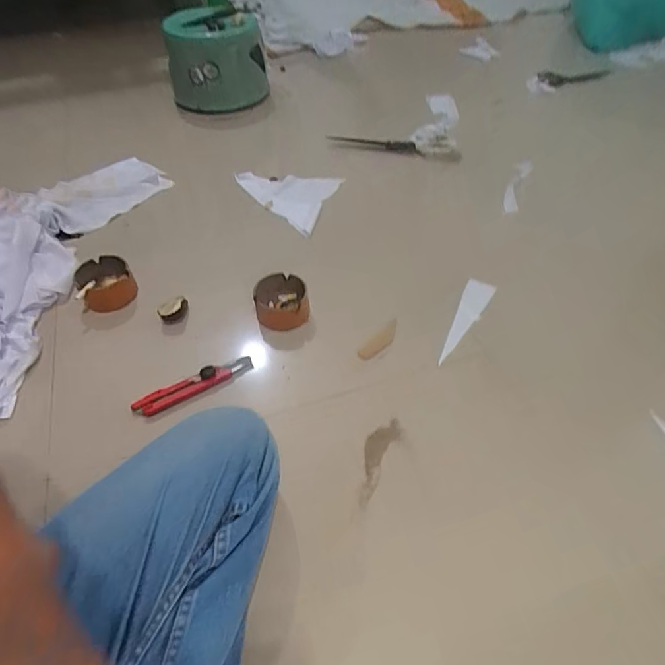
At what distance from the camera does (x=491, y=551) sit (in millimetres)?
555

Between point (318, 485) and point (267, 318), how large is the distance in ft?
0.880

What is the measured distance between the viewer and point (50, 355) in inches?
28.55

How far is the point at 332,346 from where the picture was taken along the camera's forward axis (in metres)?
0.718

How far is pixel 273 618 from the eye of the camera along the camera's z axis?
47.6cm

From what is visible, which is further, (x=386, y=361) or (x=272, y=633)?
(x=386, y=361)

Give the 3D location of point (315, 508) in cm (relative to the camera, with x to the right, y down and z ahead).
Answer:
(-1.9, 20.3, 55.2)

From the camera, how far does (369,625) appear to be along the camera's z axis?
49.9 centimetres

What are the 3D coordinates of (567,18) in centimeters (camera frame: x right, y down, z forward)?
(86.7, -115.9, 176.8)

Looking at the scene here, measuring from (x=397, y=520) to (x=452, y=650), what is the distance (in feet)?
0.446

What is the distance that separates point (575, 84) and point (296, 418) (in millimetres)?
1325

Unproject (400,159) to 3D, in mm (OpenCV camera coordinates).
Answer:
(156, -396, 1098)

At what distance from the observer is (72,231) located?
36.32 inches

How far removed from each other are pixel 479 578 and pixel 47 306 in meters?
0.741

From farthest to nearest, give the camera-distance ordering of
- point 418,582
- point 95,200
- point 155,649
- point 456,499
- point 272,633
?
point 95,200 > point 456,499 > point 418,582 > point 272,633 > point 155,649

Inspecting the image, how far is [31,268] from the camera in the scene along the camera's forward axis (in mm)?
803

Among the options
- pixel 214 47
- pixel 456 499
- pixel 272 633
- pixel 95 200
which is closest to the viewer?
pixel 272 633

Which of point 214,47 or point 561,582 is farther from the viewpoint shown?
point 214,47

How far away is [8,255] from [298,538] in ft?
2.202

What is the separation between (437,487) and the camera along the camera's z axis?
0.592 metres

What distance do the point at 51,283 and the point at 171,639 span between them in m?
0.614

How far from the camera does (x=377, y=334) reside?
720mm
